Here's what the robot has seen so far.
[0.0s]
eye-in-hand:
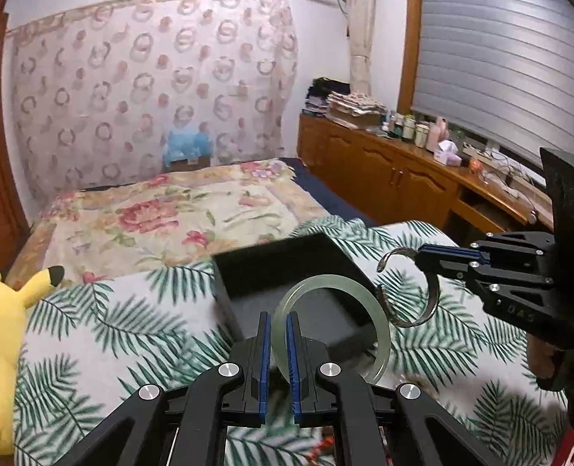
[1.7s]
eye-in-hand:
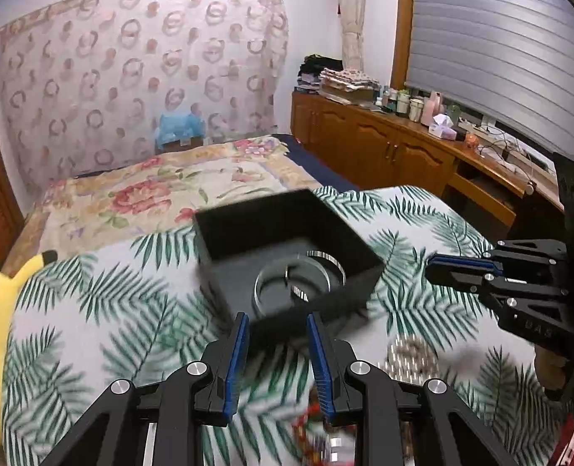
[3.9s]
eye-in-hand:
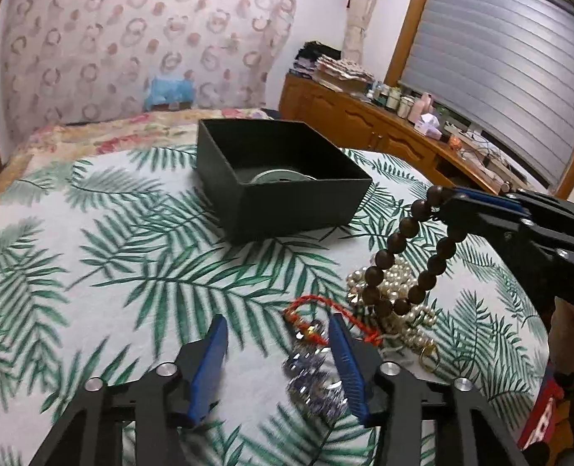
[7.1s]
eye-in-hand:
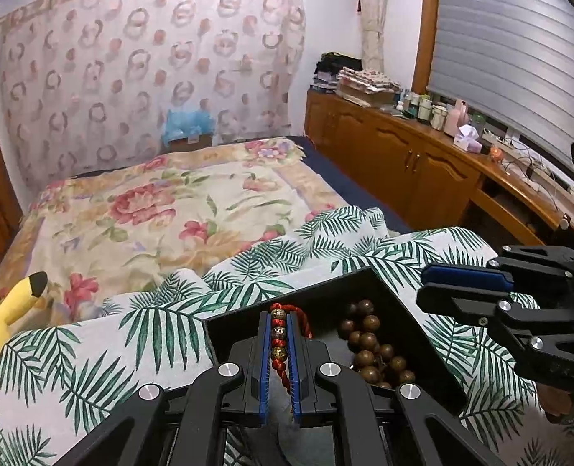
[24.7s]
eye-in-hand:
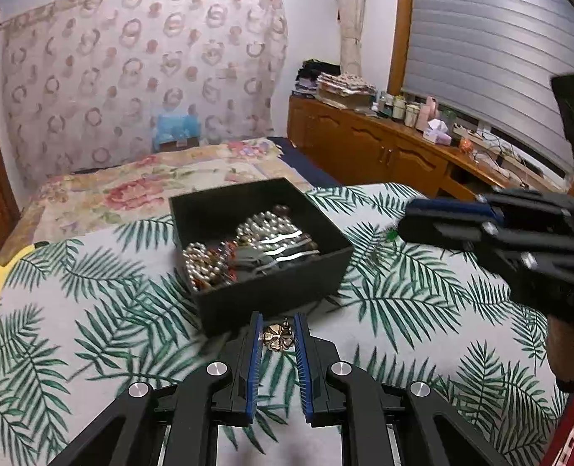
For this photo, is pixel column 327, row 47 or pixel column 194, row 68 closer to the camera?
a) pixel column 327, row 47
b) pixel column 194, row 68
b)
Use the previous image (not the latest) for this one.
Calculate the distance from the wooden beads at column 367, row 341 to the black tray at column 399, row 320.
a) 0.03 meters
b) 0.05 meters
a)
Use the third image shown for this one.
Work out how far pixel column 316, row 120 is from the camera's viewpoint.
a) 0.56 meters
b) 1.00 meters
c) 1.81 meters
c)
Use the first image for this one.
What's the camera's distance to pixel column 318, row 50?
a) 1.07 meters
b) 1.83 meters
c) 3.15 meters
b)
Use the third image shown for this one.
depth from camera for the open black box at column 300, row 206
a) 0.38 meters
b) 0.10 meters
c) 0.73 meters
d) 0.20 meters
d)
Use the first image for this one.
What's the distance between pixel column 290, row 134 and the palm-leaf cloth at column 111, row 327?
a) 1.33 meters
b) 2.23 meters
b)
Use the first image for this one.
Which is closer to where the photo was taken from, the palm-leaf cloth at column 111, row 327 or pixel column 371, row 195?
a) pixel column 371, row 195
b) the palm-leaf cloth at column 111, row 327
b)
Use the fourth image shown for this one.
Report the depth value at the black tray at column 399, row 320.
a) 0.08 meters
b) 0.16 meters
b)
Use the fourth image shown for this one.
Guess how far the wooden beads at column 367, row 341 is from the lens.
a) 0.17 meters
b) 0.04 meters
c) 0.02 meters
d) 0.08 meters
a)
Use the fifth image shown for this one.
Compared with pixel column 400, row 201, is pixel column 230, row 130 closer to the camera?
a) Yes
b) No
b)
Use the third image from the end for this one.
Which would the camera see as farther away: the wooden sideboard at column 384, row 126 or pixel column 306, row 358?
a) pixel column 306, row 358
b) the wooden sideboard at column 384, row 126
b)
